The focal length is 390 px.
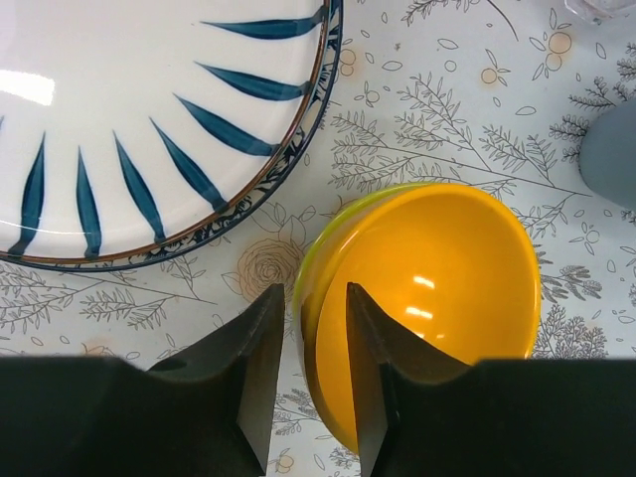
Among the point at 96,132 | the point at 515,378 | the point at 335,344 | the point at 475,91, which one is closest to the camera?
the point at 515,378

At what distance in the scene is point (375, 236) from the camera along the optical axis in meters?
0.188

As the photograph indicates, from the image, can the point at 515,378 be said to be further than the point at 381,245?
No

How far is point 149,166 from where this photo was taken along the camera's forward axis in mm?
158

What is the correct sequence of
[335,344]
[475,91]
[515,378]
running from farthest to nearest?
[475,91] > [335,344] > [515,378]

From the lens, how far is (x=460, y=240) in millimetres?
189

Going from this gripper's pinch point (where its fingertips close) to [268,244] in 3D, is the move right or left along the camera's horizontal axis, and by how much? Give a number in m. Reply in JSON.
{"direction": "left", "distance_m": 0.027}

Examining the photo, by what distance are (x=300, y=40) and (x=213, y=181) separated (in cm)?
6.6

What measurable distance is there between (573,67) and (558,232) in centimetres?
9.2

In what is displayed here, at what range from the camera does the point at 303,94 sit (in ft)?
0.499

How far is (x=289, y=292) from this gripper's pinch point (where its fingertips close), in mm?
80

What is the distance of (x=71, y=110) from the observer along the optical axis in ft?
0.504

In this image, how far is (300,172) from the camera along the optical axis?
0.214 meters

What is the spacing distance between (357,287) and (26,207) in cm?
13.6

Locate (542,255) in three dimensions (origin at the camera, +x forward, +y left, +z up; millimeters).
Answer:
(234, -135, -8)

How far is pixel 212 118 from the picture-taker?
0.157m

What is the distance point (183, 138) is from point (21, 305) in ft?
0.495

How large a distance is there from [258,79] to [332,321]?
0.111 metres

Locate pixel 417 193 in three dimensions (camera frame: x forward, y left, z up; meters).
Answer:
(0.156, -0.040, 0.020)

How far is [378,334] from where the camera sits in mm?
93

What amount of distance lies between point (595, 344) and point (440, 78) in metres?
0.195

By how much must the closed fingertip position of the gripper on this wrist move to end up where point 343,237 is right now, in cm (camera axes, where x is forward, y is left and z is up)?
(0.2, -1.1, 2.1)

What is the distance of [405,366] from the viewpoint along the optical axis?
73mm

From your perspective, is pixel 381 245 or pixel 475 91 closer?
pixel 381 245

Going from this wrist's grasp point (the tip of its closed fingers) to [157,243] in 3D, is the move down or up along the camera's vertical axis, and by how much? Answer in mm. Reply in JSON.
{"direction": "up", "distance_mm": 19}

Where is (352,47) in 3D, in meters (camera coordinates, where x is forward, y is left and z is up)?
(0.204, -0.018, 0.103)

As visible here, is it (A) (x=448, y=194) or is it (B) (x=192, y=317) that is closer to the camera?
(A) (x=448, y=194)
